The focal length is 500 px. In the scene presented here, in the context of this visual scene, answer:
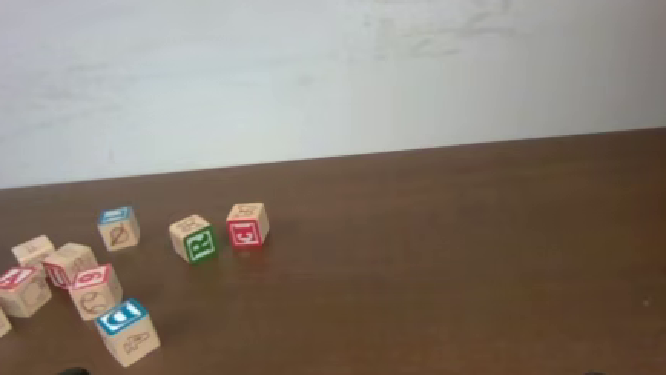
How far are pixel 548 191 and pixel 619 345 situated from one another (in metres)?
0.208

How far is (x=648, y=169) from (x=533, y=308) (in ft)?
0.847

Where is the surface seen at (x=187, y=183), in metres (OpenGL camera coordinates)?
(-0.178, 0.004, -0.613)

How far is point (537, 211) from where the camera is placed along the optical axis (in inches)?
18.05

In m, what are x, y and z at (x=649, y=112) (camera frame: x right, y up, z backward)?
(0.369, 0.086, -0.582)

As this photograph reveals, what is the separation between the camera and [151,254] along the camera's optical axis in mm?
473

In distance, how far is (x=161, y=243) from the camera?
1.604 feet

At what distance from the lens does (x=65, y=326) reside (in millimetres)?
391

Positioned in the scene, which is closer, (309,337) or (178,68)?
(309,337)

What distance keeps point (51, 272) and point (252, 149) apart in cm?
28.0

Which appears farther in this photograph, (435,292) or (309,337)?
(435,292)

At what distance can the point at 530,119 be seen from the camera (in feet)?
1.952

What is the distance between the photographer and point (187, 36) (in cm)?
57.3

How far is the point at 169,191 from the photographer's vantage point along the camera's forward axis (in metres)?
0.601

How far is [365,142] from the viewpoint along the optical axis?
62.2cm

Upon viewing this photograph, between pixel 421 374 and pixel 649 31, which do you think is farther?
pixel 649 31

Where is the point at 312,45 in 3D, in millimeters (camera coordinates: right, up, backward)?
(-23, 159, -569)

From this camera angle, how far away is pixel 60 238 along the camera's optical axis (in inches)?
20.70

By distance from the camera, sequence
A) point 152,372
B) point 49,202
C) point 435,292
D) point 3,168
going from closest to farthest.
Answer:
point 152,372, point 435,292, point 49,202, point 3,168

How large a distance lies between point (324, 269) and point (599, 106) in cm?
39.2

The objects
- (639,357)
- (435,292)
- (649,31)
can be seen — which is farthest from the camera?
(649,31)

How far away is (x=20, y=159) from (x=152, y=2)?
290mm

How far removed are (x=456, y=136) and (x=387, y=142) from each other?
84mm
